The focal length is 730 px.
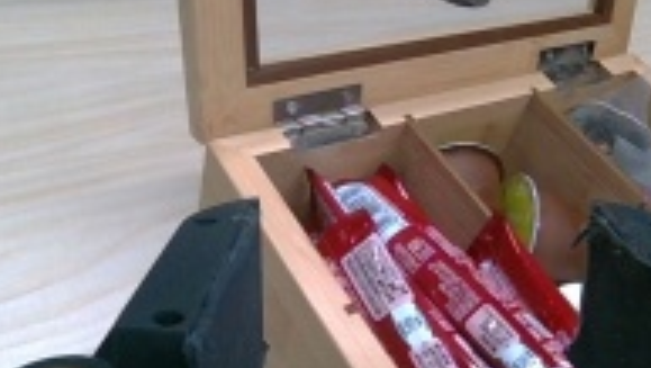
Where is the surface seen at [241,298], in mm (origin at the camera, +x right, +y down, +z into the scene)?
(-10, 14, 92)

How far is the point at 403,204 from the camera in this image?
26.7cm

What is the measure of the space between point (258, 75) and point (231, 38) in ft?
0.06

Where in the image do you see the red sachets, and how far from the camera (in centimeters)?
(460,359), 21.1 centimeters

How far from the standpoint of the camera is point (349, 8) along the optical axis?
0.900ft

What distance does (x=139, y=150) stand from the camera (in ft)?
1.14

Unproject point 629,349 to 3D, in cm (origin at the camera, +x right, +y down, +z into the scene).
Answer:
(3.9, 2.1, 9.0)

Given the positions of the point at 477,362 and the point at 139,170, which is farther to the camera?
the point at 139,170

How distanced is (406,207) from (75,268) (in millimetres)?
134

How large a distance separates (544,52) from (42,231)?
23.0 centimetres

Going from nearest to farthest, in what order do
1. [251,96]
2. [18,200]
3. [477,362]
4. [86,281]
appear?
[477,362] → [251,96] → [86,281] → [18,200]

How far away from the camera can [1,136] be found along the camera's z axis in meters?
0.34

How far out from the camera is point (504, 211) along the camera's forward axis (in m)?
0.30

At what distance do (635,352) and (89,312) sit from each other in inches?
9.15

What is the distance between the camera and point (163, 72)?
0.39 meters

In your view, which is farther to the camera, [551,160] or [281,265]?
[551,160]

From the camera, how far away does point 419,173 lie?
278 mm

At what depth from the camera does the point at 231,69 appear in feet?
0.82
